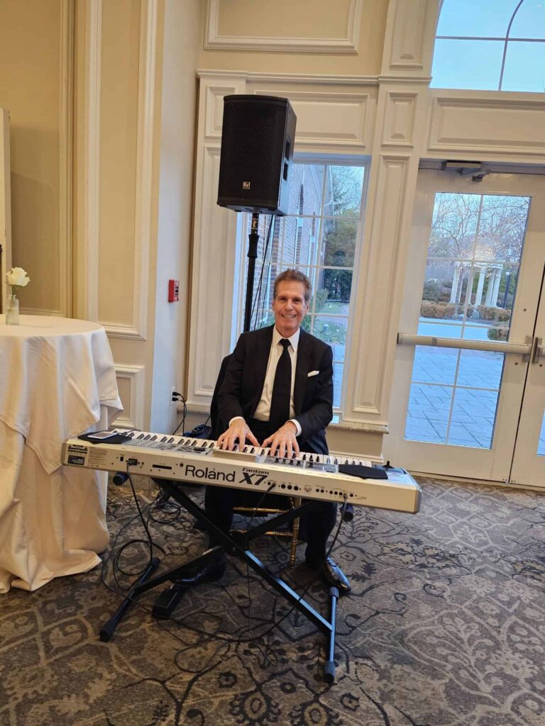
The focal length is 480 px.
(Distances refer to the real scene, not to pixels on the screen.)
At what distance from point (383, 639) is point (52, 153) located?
2.96 m

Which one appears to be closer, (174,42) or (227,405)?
(227,405)

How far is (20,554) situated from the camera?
1.82 metres

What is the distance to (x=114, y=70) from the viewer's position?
100 inches

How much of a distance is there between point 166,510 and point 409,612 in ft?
4.40

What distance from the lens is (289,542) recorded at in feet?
7.86

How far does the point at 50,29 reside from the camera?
2.65 meters

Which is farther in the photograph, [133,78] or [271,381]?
[133,78]

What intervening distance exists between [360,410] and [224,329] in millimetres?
1056

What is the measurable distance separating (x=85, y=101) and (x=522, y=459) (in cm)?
351

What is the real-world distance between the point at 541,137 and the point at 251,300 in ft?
6.57

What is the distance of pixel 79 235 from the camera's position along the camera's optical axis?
2.70m

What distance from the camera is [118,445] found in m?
1.58

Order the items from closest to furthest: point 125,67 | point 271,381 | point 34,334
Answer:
point 34,334 < point 271,381 < point 125,67

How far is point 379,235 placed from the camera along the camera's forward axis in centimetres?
298

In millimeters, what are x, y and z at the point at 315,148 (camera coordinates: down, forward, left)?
(-1350, 2986, -270)

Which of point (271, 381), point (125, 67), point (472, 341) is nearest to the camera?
point (271, 381)

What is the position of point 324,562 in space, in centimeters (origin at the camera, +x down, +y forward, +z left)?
(87, 207, -23)

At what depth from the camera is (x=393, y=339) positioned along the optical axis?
3.06m

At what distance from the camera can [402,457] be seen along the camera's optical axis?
3383mm

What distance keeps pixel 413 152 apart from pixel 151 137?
1.55 meters

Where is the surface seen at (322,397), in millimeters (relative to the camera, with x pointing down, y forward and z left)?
(152, 2096, -221)

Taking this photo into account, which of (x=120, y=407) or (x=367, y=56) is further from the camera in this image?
(x=367, y=56)
